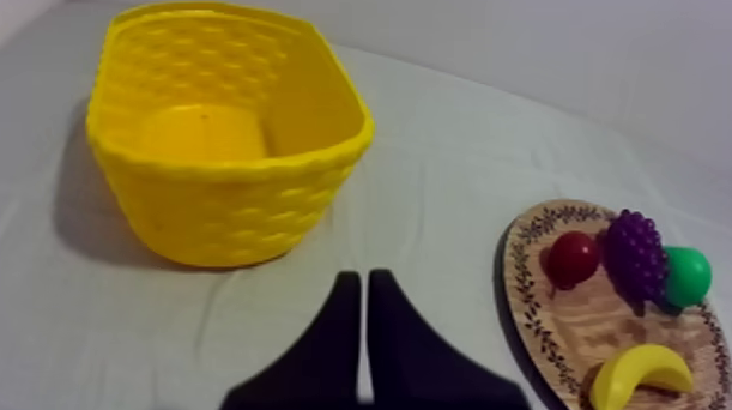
Could you check which is nearer to the camera, the board at (x=531, y=293) or the banana at (x=640, y=379)? Answer: the banana
Is the basket at (x=225, y=131) less than 97 centimeters away from where the picture was taken? Answer: yes
The surface at (x=428, y=299) — depth? Round it. Answer: 37 centimeters
From where this photo was taken, how far away is the surface at (x=421, y=65)? Round it. Answer: 71 centimeters
Can you tell how far the surface at (x=580, y=318) is from the camera? Round it. Answer: 40 centimeters
Please verify whether the lens is less than 23 centimeters from the surface at (x=121, y=18). Answer: no
